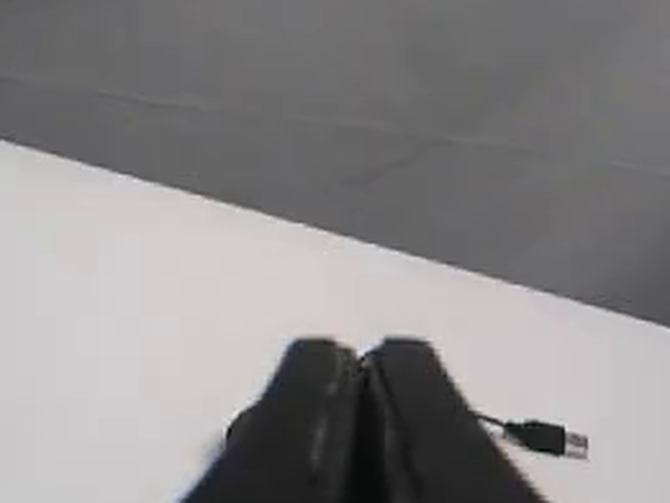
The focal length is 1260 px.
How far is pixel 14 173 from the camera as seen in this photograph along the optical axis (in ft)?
2.47

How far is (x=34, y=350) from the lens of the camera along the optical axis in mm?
611

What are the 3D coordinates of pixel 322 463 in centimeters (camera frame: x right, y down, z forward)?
(-0.1, 1.5, 9.2)

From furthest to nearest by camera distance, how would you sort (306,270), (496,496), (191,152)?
(191,152) > (306,270) > (496,496)

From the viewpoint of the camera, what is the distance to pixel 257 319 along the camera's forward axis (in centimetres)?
66.3

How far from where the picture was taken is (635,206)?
111.9 cm

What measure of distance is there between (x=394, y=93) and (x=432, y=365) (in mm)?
1036

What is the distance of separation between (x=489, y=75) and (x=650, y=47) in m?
0.14

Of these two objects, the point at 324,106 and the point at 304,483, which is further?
the point at 324,106

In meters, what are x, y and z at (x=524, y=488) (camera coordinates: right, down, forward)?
(0.013, 0.016, 0.087)

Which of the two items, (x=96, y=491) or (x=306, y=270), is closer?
(x=96, y=491)

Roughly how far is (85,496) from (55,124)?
76.0cm

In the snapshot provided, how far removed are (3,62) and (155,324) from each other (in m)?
0.66

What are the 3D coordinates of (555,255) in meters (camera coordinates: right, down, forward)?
(0.202, 0.003, 1.161)

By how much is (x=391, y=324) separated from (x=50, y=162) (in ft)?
0.80

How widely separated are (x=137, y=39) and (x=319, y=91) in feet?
0.59

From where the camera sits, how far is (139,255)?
69.8 cm

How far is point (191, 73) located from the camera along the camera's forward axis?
117.4 cm

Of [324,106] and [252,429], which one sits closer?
[252,429]

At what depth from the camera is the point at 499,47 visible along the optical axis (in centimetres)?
108.7

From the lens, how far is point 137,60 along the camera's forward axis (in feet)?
3.88

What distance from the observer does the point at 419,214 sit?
1.18 meters

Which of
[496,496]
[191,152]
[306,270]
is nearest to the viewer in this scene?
[496,496]
